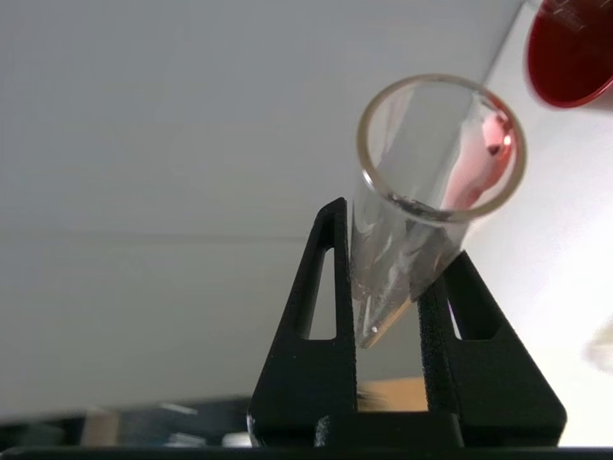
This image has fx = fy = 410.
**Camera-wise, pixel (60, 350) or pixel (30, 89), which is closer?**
Pixel (30, 89).

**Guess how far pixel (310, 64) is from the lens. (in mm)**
Approx. 401 mm.

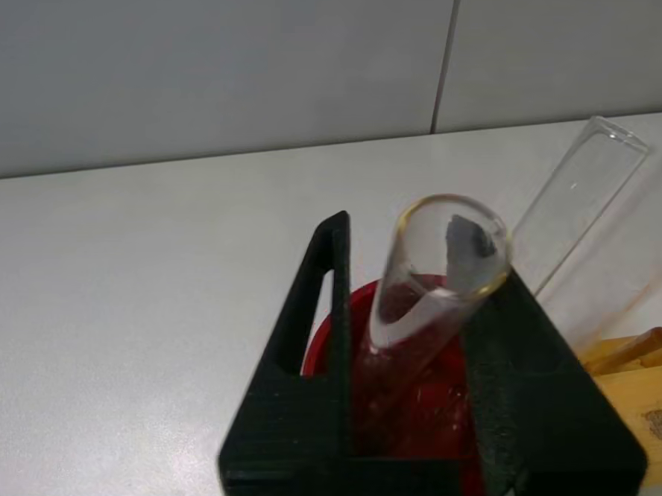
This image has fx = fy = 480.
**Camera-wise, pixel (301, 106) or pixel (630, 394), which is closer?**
Pixel (630, 394).

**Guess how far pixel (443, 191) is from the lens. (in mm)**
Approx. 305 mm.

